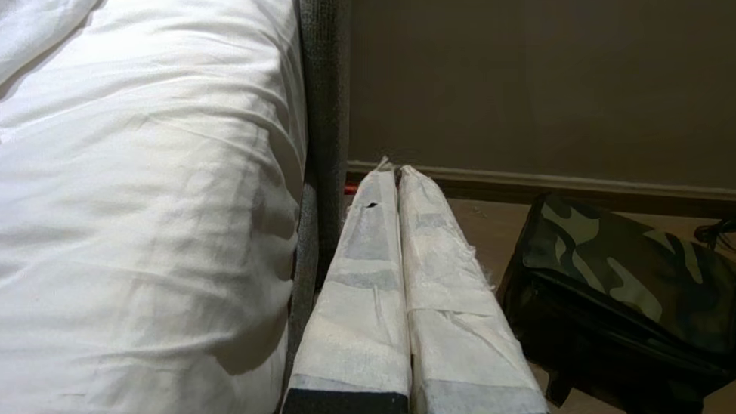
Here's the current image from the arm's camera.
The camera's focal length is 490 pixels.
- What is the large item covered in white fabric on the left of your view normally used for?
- Sleeping or resting
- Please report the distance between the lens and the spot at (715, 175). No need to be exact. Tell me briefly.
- Depth: 1014 mm.
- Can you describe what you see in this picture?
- Two gripper fingers wrapped in worn white tape point forward between a bed with white bedding on the left and a camouflage-patterned bag on the floor to the right, with a plain wall behind.
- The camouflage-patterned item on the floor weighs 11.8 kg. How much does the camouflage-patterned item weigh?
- 11.8 kg
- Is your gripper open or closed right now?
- Closed
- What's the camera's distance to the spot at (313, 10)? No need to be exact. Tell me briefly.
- Looks like 488 mm.
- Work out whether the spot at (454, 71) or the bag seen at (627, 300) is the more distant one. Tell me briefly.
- The spot at (454, 71).
